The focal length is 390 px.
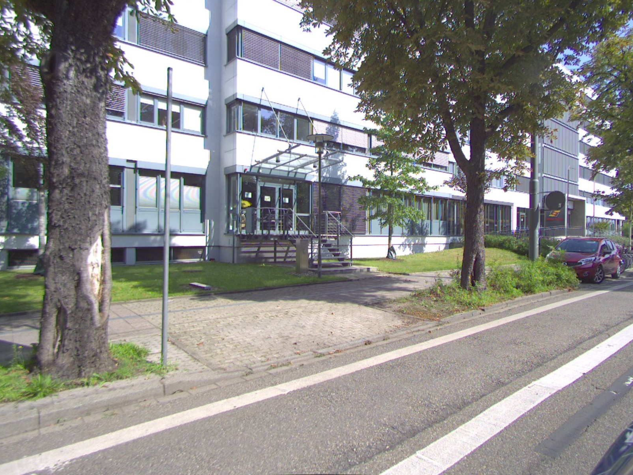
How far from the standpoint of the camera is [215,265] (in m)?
15.2

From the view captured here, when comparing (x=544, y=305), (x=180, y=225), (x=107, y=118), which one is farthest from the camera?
(x=180, y=225)

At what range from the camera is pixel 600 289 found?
35.5 ft

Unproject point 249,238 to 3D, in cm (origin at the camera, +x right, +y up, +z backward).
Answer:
(-294, -5, -1736)

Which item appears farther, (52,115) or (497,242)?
(497,242)

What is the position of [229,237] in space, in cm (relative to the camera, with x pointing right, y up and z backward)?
(-385, 0, -1747)

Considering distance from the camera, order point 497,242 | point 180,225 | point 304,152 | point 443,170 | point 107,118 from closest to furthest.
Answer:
1. point 107,118
2. point 180,225
3. point 304,152
4. point 497,242
5. point 443,170

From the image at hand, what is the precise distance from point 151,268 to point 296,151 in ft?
22.8

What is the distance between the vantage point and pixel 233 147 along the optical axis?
17.0 m

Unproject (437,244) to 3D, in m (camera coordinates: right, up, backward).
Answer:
(8.20, -0.42, -26.47)

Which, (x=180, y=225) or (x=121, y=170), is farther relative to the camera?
(x=180, y=225)

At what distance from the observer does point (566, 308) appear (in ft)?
25.9

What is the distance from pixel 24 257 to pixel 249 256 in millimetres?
20131

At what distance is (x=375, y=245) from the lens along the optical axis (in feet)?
74.2

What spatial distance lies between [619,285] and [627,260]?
6.14 meters

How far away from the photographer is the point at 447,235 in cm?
2716

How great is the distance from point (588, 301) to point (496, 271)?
7.01ft

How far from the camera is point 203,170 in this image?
17660 mm

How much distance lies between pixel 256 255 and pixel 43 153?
341 inches

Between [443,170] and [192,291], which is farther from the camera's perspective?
[443,170]

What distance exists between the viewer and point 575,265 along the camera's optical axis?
12487 millimetres

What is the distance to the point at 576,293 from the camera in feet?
33.4

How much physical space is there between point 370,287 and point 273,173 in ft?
30.3
